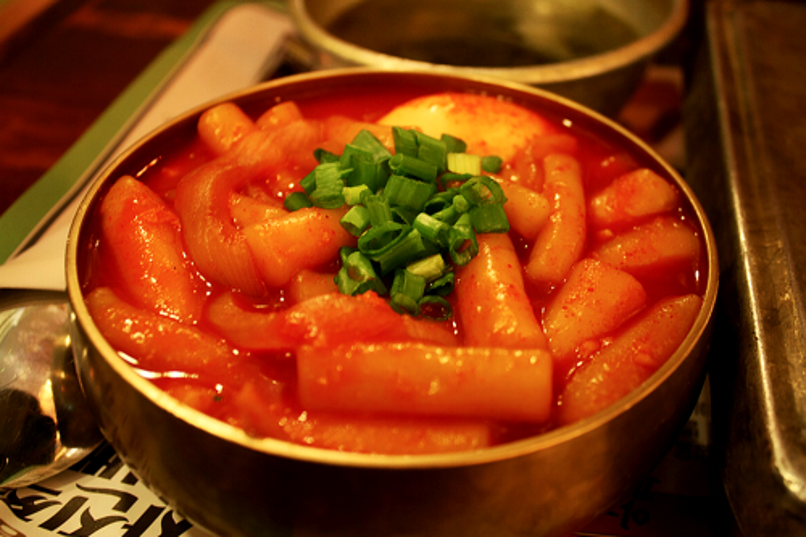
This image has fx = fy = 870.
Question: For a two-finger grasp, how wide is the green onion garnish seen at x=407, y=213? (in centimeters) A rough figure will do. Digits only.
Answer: 5

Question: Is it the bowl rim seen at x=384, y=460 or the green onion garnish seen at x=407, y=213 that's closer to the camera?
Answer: bowl rim

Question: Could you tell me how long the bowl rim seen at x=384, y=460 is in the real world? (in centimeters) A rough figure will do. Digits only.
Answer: 15

